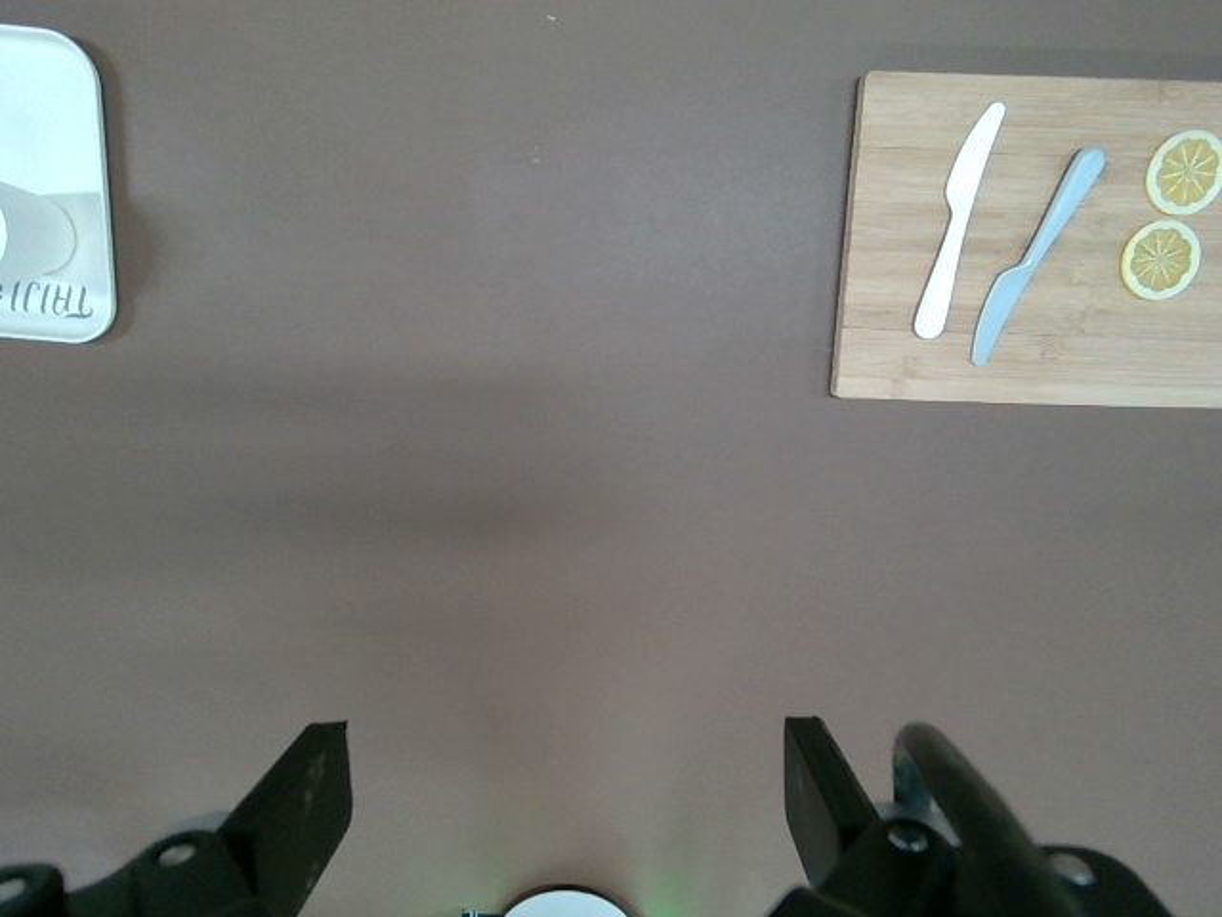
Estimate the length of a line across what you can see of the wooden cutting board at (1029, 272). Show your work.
True size ≈ 24.0 cm
Opposite edges: (1026, 401), (1036, 76)
Size in the image = √((1036 − 1026)² + (401 − 76)²) = 325 px
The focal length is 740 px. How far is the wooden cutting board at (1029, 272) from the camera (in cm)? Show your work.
Depth = focal length × true size / size in the image = 740 × 24.0 / 325 = 54.6 cm
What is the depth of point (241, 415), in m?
0.59
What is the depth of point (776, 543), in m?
0.62
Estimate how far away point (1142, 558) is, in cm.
62.9
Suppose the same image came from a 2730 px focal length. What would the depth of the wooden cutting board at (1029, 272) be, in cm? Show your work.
Depth = focal length × true size / size in the image = 2730 × 24.0 / 325 = 201.6 cm
